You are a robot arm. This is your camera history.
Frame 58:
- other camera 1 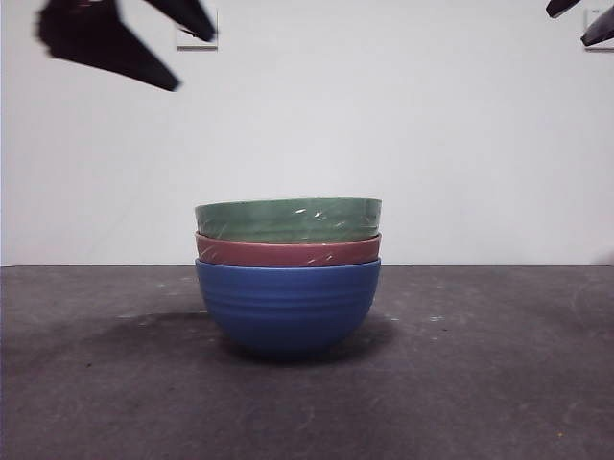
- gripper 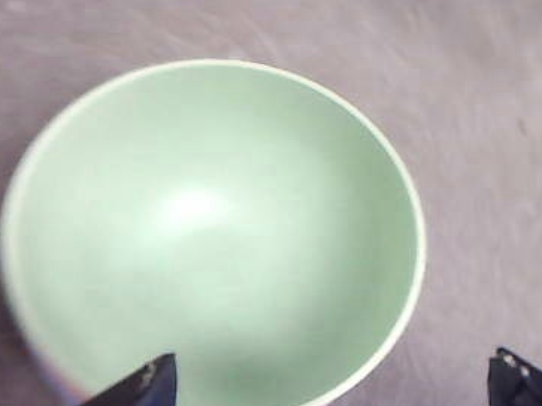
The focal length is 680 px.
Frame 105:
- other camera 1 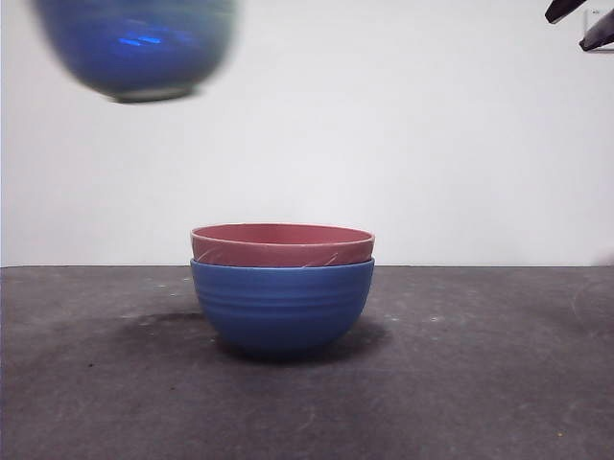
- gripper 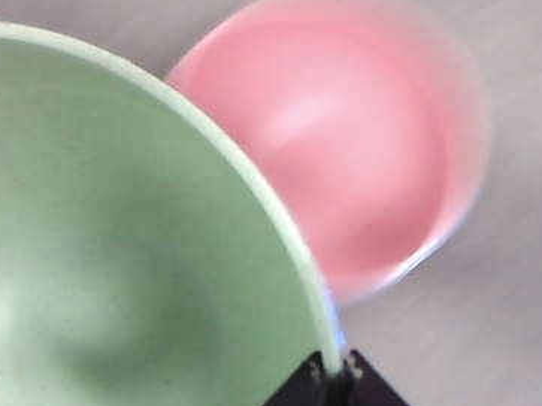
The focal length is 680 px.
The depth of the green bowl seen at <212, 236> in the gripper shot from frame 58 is 348 millimeters.
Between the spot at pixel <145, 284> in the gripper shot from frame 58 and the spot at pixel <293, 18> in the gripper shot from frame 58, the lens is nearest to the spot at pixel <145, 284> in the gripper shot from frame 58.
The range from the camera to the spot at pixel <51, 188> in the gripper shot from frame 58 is 278 millimeters.
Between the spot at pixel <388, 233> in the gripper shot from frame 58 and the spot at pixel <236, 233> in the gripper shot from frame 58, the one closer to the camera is the spot at pixel <388, 233> in the gripper shot from frame 58.
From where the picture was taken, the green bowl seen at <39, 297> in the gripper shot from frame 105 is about 185 millimeters away.
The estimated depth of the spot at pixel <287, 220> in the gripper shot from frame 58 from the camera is 333 millimeters.
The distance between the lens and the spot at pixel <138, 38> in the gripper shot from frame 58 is 444 millimeters.
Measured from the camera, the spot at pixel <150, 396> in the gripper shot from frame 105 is 182 millimeters away.
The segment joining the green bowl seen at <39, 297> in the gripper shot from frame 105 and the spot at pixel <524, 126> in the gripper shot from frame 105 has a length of 302 millimeters.
